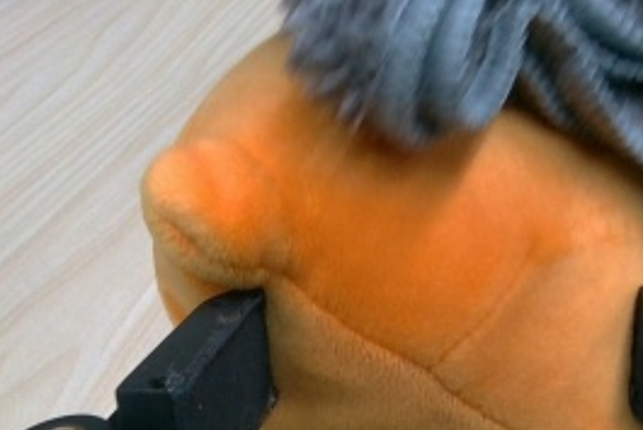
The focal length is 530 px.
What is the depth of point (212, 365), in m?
0.069
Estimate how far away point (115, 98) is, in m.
0.261
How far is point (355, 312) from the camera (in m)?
0.085
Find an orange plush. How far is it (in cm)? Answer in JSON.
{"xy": [450, 263], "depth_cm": 9.4}
